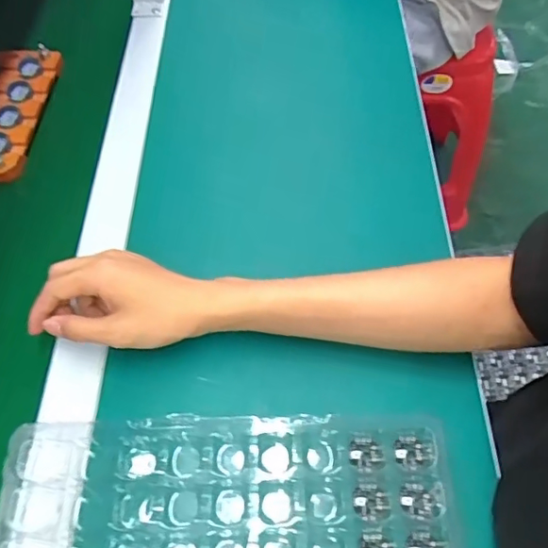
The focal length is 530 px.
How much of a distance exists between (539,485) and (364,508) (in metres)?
0.115

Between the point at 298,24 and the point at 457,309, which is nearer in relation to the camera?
the point at 457,309

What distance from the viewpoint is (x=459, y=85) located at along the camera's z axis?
1.020 meters

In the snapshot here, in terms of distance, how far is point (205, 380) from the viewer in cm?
41.9

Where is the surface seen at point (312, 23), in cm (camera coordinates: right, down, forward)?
(5.8, -37.3, 80.2)

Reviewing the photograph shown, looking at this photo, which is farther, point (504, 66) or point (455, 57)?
point (504, 66)

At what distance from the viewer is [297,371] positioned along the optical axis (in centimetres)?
41.8

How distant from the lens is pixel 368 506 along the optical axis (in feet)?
1.202

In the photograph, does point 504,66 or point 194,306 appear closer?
point 194,306

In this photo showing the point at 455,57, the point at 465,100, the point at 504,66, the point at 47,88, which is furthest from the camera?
the point at 504,66

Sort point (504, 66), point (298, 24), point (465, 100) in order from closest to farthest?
point (298, 24)
point (465, 100)
point (504, 66)

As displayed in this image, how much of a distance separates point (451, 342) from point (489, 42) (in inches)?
32.13

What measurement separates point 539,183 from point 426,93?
592 mm

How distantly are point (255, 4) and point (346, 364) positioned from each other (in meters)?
0.607

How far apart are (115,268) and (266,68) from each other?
586 mm

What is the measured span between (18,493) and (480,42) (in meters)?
1.017

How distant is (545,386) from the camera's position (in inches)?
15.20

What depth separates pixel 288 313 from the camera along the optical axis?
40.2cm

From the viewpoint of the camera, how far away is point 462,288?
38.2cm

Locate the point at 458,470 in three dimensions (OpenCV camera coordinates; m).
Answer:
(0.131, 0.139, 0.374)

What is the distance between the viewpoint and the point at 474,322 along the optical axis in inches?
15.21

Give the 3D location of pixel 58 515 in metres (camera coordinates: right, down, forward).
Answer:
(-0.145, 0.163, 0.359)

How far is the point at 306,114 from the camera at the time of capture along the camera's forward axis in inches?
36.62
